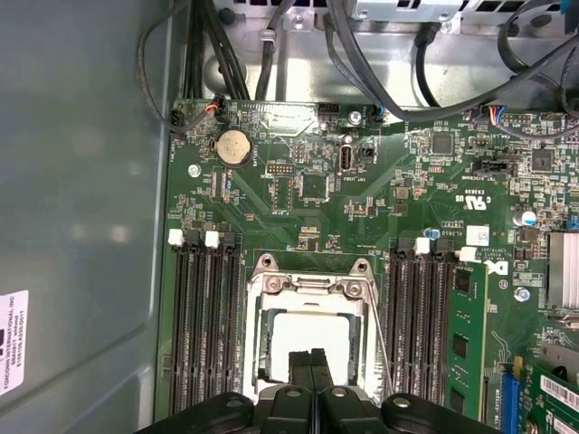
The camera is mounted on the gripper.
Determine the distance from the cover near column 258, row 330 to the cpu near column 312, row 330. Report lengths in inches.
About 1.2 inches apart.
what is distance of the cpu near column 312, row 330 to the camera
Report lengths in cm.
The camera is 20.1 centimeters from the cpu near column 312, row 330.
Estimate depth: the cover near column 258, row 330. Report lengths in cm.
The cover near column 258, row 330 sits about 20.4 centimeters away.
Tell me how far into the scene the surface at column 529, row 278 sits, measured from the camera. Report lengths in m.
Somewhere near 0.206 meters.
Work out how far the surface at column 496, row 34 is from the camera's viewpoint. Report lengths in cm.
I'd estimate 22.6 centimeters.
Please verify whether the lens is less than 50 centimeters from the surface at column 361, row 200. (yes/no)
yes
